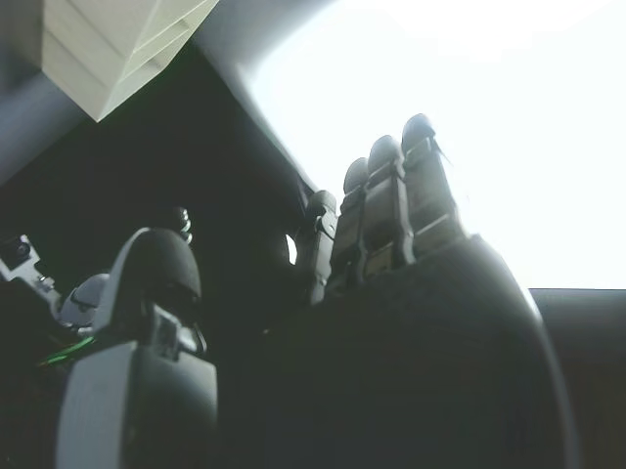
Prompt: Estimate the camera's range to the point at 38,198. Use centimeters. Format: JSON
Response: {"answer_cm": 70.1}

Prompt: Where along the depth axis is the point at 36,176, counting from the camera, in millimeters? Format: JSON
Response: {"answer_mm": 695}

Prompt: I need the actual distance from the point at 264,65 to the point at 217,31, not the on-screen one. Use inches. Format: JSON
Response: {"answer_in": 4.0}

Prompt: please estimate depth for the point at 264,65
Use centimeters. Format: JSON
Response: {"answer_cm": 58.5}

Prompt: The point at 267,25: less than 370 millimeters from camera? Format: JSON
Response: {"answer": false}

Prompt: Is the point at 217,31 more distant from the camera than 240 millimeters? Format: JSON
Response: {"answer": true}

